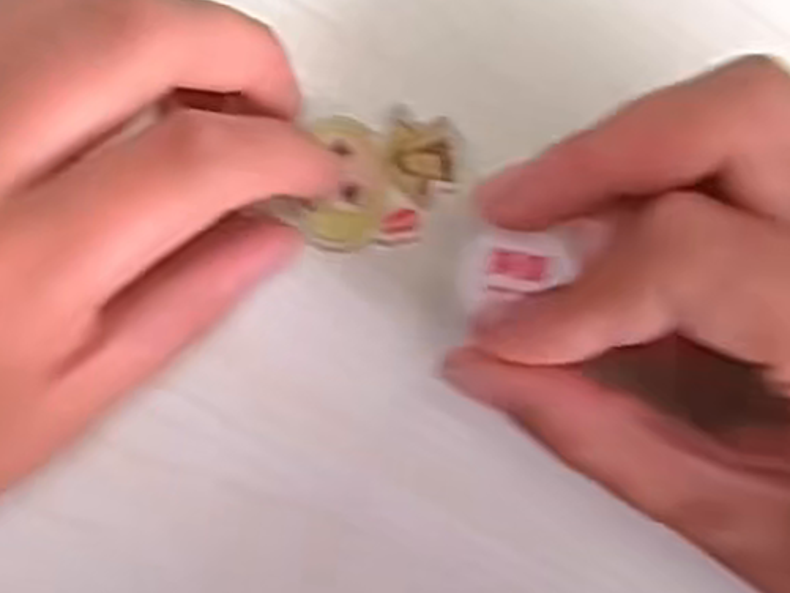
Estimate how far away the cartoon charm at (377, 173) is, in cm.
26.0
